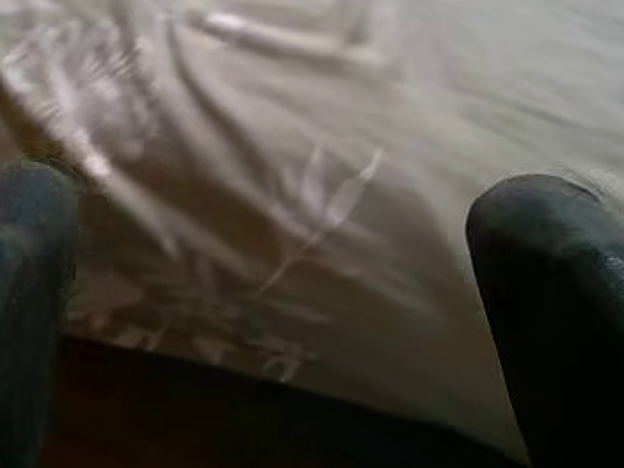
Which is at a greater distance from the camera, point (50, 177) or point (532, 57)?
point (532, 57)
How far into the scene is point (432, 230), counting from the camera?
12.8 inches
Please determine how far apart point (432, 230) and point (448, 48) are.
3.6 inches
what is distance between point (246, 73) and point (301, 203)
2.7 inches
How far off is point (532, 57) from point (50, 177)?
12.0 inches
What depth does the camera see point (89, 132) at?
13.1 inches
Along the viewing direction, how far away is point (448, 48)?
13.8 inches
